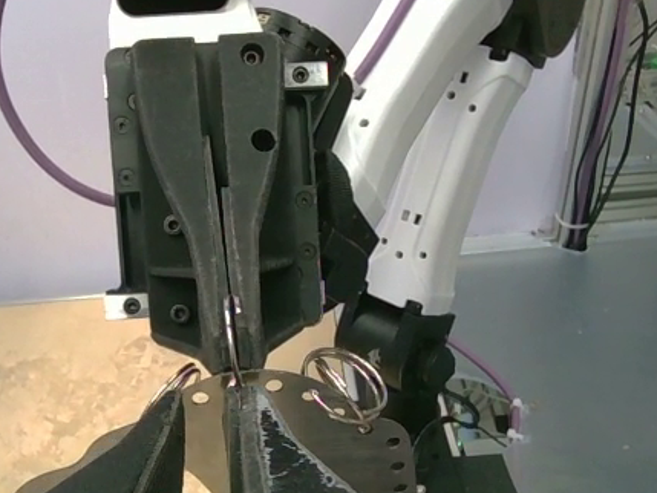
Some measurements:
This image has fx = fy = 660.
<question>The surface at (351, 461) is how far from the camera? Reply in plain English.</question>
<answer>Estimated at 6.2 in.</answer>
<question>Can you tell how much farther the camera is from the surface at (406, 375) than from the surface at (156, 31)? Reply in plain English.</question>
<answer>It's 10.9 in farther away.</answer>
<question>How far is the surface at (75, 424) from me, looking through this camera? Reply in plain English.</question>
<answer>Roughly 24.3 in from the viewpoint.</answer>
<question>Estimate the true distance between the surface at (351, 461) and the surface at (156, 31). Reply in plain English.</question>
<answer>About 6.5 in apart.</answer>
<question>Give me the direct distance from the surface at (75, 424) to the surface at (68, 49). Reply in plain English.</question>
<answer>Estimated: 15.5 in.</answer>
